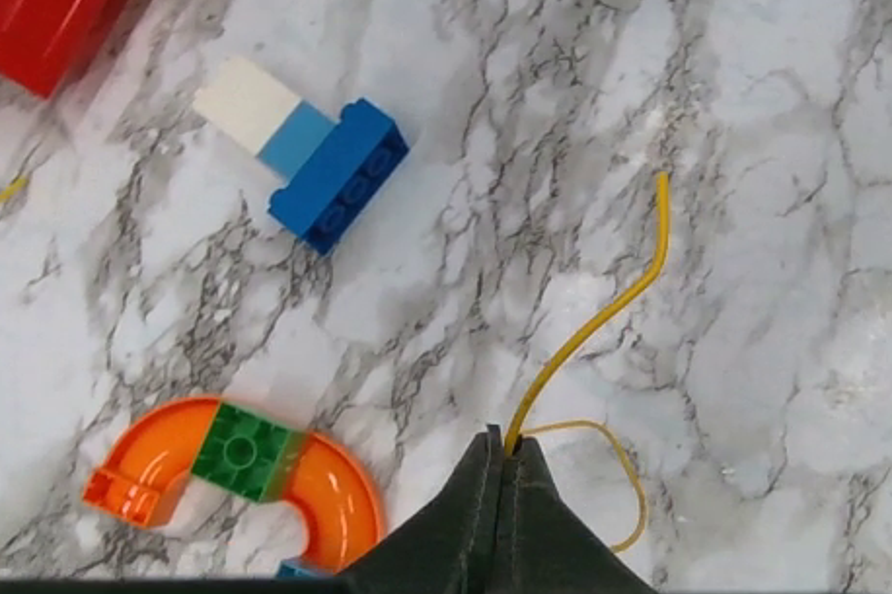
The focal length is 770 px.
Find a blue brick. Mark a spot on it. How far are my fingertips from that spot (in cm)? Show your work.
Where the fingertips would meet: at (508, 456), depth ~ 14.9 cm
Blue brick: at (361, 154), depth ~ 32.0 cm
Ahead = object depth - fingertip depth = 32.0 - 14.9 = 17.1 cm
Right of the fingertips ~ -6.9 cm
Down from the fingertips ~ -10.5 cm
Total distance = sqrt(ahead**2 + right**2 + down**2) = sqrt(17.1**2 + (-6.9)**2 + (-10.5)**2) = 21.2 cm
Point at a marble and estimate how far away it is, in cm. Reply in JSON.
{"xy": [879, 384], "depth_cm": 33.3}
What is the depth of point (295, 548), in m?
0.33
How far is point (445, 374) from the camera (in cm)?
33.9
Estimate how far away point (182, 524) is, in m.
0.33
